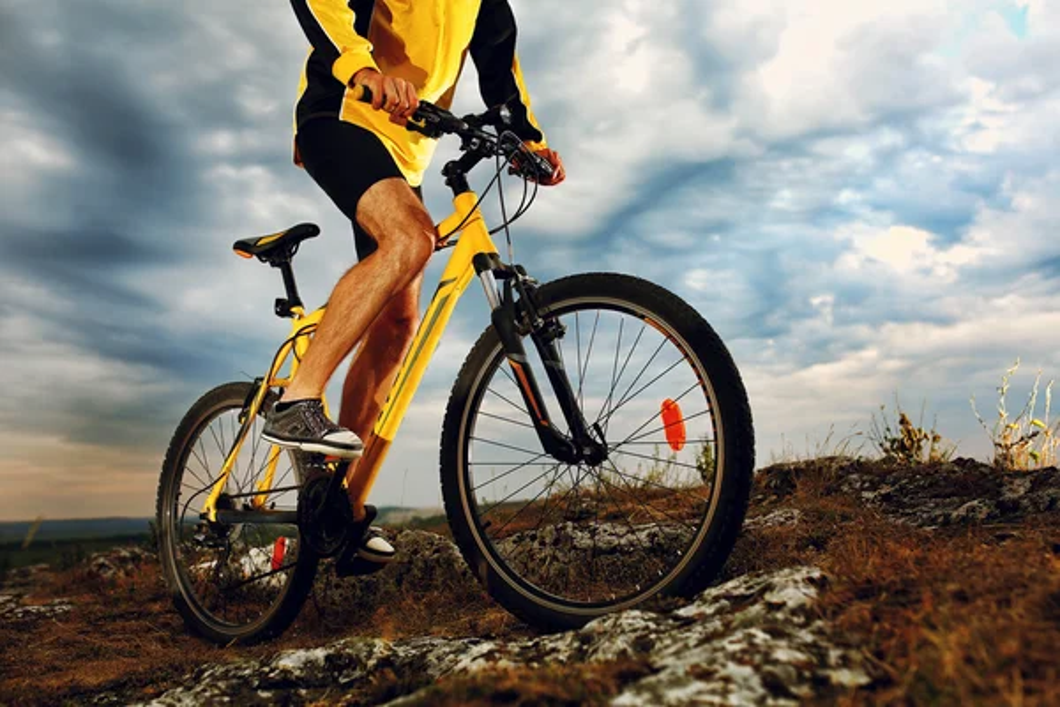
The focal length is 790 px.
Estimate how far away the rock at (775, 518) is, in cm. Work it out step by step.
Endpoints: (744, 521), (800, 516)
Actual size ≈ 32.3 cm
Apparent size = √((800 − 744)² + (521 − 516)²) = 56 px
Distance = focal length × actual size ÷ apparent size = 790 × 32.3 ÷ 56 = 455.7 cm
